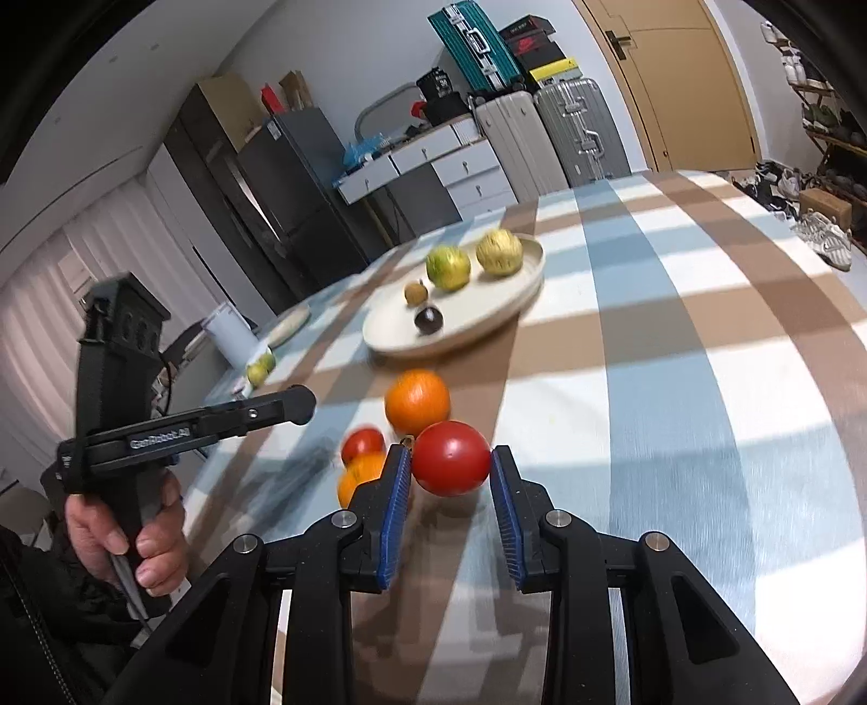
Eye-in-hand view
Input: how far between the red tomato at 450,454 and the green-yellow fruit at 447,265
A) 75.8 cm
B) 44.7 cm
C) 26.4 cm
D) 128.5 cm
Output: C
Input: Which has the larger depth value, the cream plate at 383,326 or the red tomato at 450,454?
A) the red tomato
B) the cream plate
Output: B
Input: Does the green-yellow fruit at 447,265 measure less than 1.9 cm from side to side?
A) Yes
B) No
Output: B
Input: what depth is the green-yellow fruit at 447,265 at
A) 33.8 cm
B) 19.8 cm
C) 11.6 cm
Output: A
